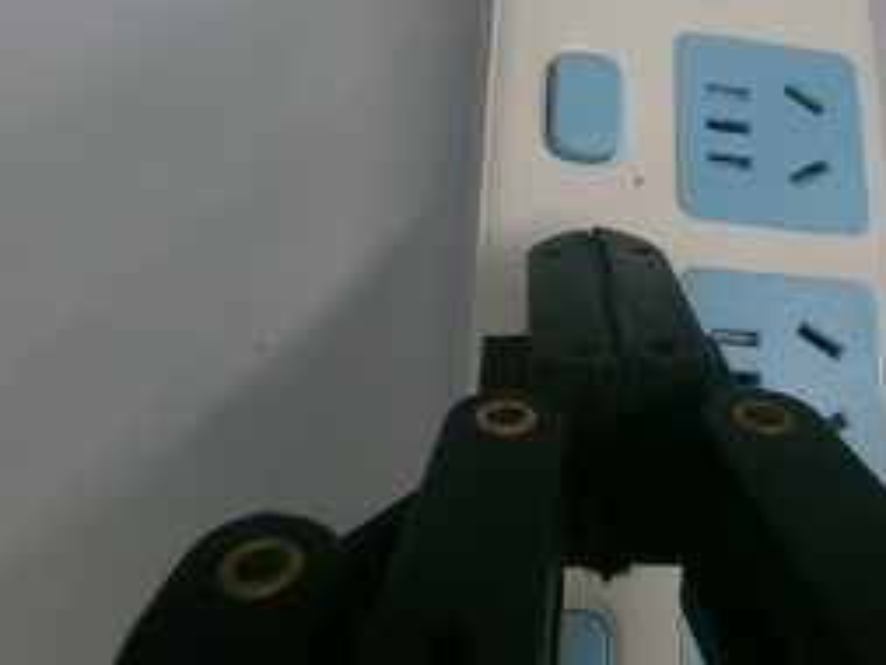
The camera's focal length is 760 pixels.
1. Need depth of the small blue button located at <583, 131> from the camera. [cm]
around 12.4 cm
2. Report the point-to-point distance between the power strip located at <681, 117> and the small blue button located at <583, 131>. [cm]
around 1.8 cm
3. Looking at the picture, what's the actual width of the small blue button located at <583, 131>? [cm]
around 1.2 cm
